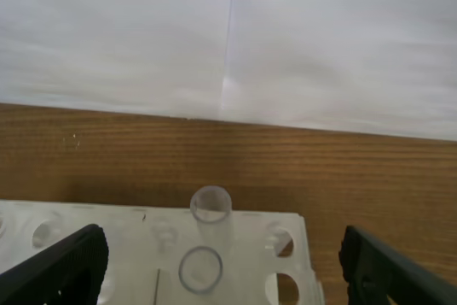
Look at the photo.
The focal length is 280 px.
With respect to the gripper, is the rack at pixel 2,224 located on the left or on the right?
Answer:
left
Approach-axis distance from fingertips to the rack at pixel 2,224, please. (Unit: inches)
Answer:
1.4
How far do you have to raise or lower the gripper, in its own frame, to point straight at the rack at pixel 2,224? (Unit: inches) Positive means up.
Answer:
-1.0
